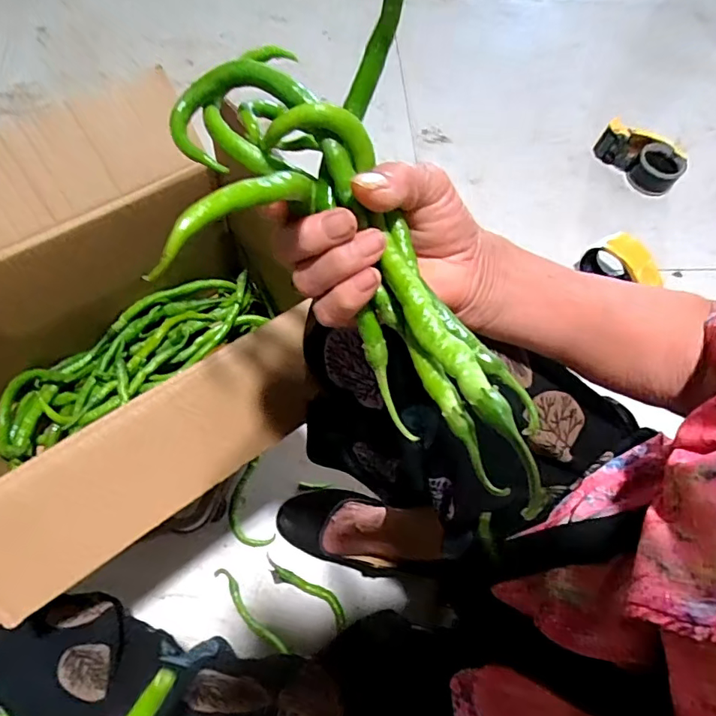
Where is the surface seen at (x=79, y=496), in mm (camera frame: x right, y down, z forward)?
(-224, 111, 401)

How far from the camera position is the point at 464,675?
366 millimetres

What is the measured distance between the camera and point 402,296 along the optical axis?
242 millimetres

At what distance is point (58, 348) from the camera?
0.612 m

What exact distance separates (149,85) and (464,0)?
1.917m

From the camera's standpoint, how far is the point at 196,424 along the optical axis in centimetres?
43.5

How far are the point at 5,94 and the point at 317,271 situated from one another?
1131mm

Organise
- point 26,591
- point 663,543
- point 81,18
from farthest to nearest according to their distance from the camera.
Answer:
point 81,18 > point 26,591 > point 663,543

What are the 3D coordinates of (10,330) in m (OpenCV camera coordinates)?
(-0.376, -0.030, 0.540)

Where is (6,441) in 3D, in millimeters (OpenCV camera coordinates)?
(-397, 94, 563)

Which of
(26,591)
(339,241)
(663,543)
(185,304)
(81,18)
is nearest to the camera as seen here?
(339,241)

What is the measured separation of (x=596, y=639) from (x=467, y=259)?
9.84 inches

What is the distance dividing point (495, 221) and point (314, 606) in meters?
0.878

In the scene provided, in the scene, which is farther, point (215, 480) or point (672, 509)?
point (215, 480)

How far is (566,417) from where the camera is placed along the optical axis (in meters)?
0.388

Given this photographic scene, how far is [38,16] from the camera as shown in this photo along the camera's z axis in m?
1.113

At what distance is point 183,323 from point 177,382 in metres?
0.213

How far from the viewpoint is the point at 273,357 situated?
45.3 centimetres

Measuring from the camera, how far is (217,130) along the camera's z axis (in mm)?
251

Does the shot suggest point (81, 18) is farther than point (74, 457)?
Yes

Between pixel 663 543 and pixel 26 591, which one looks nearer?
pixel 663 543

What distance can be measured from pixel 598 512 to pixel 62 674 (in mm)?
458

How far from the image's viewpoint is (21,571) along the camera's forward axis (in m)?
0.382
